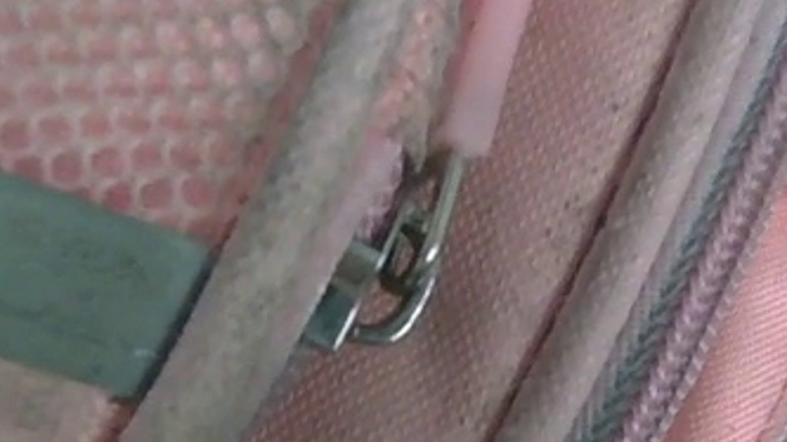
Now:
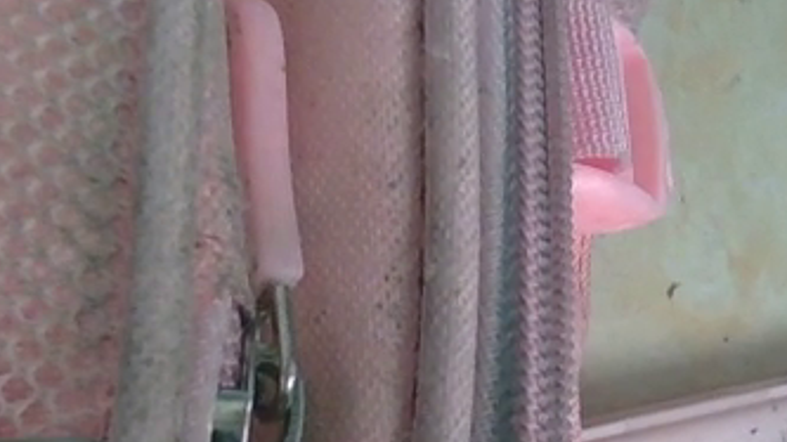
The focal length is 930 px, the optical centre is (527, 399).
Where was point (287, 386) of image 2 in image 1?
moved
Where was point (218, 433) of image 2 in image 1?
moved
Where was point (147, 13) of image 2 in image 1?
out of view
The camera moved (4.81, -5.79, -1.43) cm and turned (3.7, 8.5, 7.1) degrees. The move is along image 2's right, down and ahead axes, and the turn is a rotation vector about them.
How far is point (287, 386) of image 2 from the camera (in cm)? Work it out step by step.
Match in image 1: it moved, so can't triangulate
Depth by eye ≈ 9.4 cm
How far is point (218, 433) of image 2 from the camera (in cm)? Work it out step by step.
Match in image 1: it moved, so can't triangulate
Depth by eye ≈ 9.0 cm
